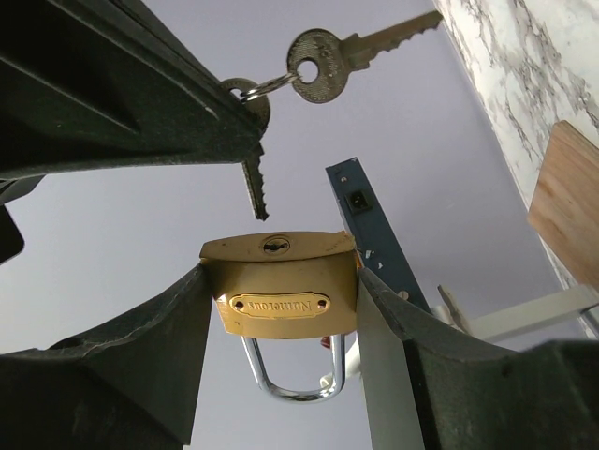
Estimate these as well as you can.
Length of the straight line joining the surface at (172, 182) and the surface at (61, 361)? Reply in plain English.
Roughly 722 mm.

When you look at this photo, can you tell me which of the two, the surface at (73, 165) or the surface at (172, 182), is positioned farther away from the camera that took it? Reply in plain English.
My answer is the surface at (172, 182).

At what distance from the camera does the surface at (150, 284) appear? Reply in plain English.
Looks like 727 mm.

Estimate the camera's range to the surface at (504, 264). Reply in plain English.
It's roughly 669 mm from the lens.

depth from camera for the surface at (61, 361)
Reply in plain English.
54 mm or so.

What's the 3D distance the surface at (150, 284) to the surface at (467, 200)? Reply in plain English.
My estimate is 636 mm.

